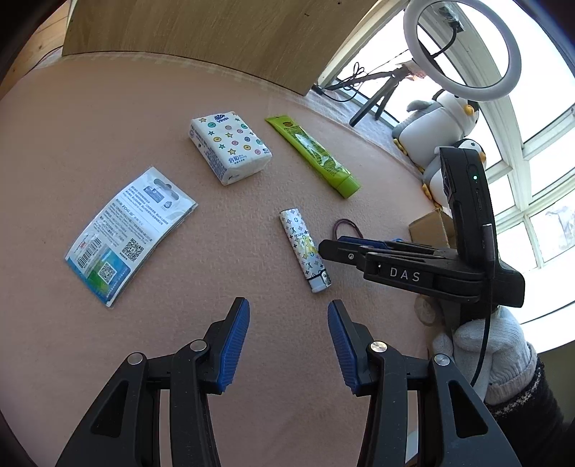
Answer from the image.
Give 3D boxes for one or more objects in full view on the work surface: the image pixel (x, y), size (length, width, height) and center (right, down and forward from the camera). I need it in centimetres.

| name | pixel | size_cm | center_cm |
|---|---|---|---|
| white tissue pack | [233, 151] | [7.7, 5.0, 2.9] | [-5.9, -8.2, 19.7] |

